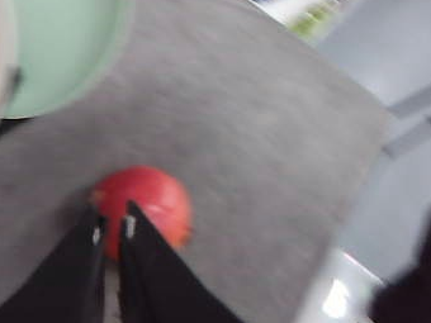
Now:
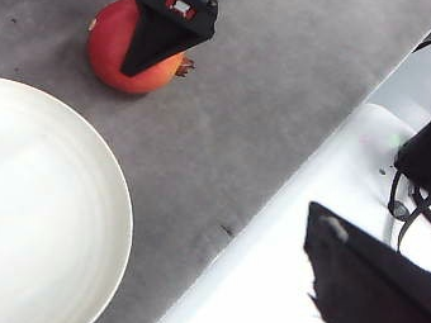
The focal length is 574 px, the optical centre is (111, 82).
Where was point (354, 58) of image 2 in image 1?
[317, 205]
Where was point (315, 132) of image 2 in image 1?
[299, 289]
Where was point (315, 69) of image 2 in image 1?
[287, 219]
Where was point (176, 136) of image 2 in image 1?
hidden
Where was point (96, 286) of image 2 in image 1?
out of view
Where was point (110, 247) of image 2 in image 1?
out of view
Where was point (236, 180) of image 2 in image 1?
out of view
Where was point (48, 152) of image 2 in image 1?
out of view
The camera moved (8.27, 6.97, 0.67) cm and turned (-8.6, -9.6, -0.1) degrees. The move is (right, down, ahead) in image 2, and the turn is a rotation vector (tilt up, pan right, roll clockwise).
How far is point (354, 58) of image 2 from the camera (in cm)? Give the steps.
Same point in image 1: (317, 205)
Lens distortion: small
Without the rotation = (317, 205) rotated by (8.6, 9.6, 0.1) degrees = (428, 123)
Shift in x = 428 - 354 = 74 px
Pixels from centre = 428 - 111 = 317 px
Depth = (focal length × move right - pixels from centre × move ahead) / shift = (574 × 8.27 - 317 × 0.67) / 74 = (4746.98 - 212.39) / 74 = 4534.59 / 74 = 61.3 cm
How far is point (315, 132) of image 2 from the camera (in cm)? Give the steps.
Same point in image 1: (299, 289)
Lens distortion: small
Without the rotation = (299, 289) rotated by (8.6, 9.6, 0.1) degrees = (402, 207)
Shift in x = 402 - 315 = 87 px
Pixels from centre = 402 - 111 = 291 px
Depth = (focal length × move right - pixels from centre × move ahead) / shift = (574 × 8.27 - 291 × 0.67) / 87 = (4746.98 - 194.97) / 87 = 4552.01 / 87 = 52.3 cm
